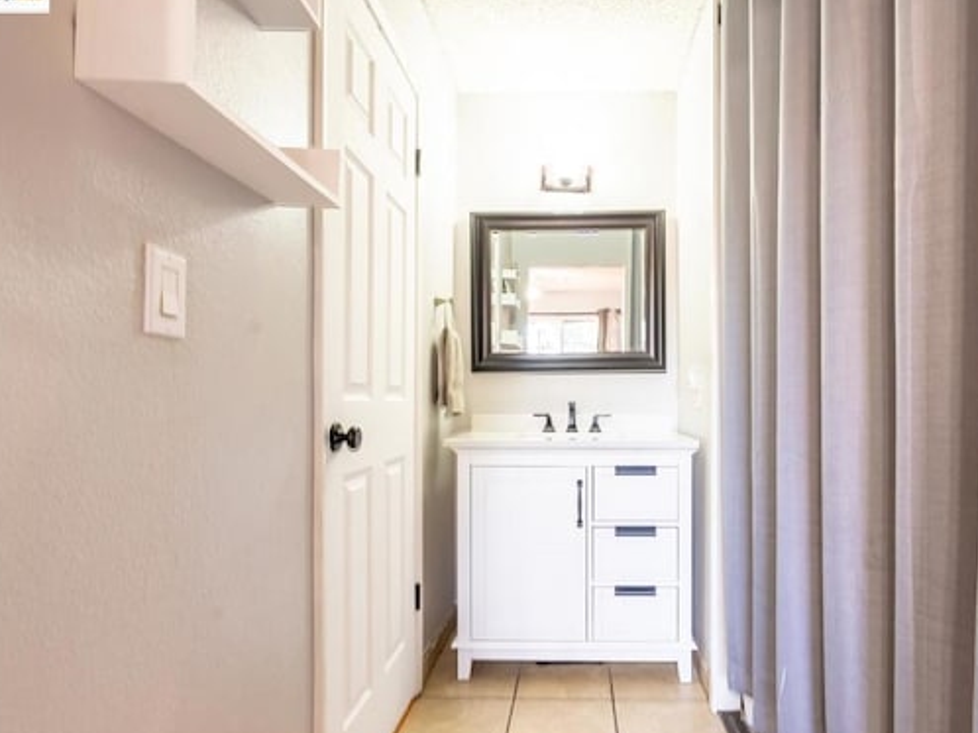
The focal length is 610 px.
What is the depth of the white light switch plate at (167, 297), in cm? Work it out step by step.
Edges: (165, 248), (163, 337)
True span: about 11.8 cm
Span in pixels = sqrt((165 - 163)^2 + (337 - 248)^2) = 89 px
Distance from the camera = focal length * true span / span in pixels = 610 * 11.8 / 89 = 80.9 cm
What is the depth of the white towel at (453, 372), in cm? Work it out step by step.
Edges: (451, 317), (452, 415)
True span: about 38.2 cm
Span in pixels = sqrt((452 - 451)^2 + (415 - 317)^2) = 98 px
Distance from the camera = focal length * true span / span in pixels = 610 * 38.2 / 98 = 237.8 cm
